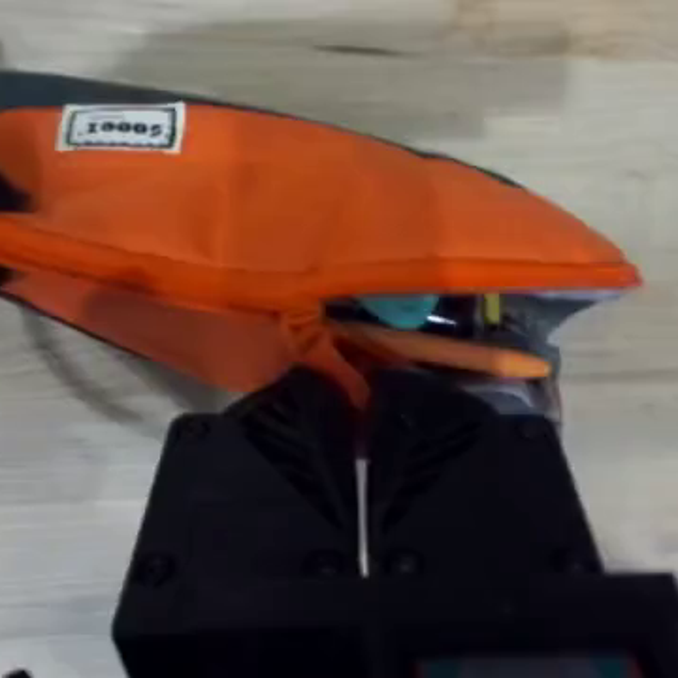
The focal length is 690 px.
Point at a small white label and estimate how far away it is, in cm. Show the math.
Position in the image: (136, 125)
Opposite edges: (61, 127), (183, 127)
Span in the image = 183 - 61 = 122 px
Physical span ~ 3.7 cm
Depth = focal length * physical span / span in the image = 690 * 3.7 / 122 = 20.9 cm
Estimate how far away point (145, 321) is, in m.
0.214
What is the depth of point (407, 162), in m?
0.213
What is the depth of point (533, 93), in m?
0.270
